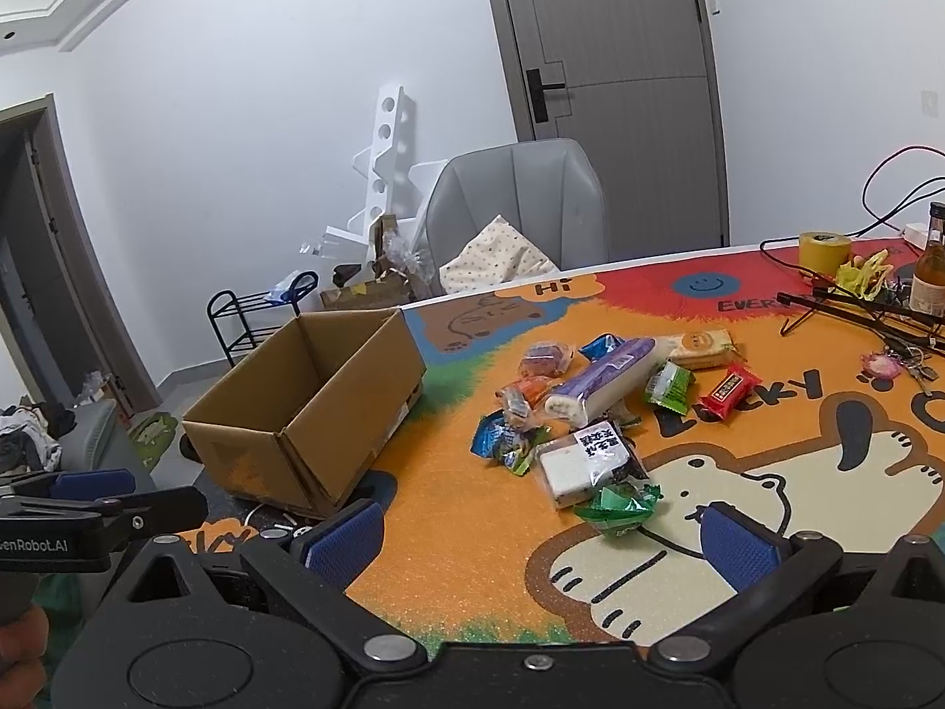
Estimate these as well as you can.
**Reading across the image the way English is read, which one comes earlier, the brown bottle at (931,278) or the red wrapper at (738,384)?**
the red wrapper

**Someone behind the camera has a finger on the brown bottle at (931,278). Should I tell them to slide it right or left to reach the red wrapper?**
left

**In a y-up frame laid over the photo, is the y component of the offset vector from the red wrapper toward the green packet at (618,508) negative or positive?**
negative

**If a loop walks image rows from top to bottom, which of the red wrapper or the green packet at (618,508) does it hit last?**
the green packet

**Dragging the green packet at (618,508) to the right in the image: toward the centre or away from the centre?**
away from the centre

